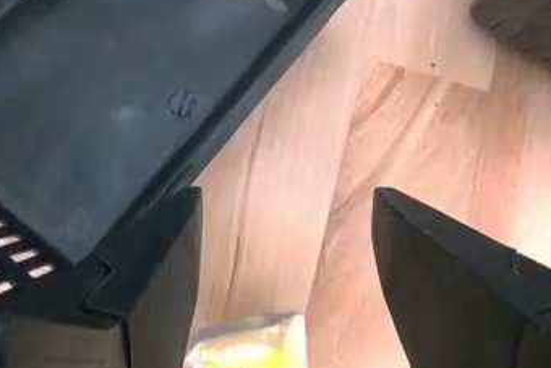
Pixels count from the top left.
1. what in-plane offset gets the end effector aligned with the empty basket at pixel (57, 65) in the wrist cam view
A. 0.08m right, 0.01m up
B. 0.08m left, 0.01m up
B
2. How far does the TCP still need to travel forward to reach the level of the empty basket at pixel (57, 65)?
A. 0.04m
B. 0.17m
C. 0.08m
C
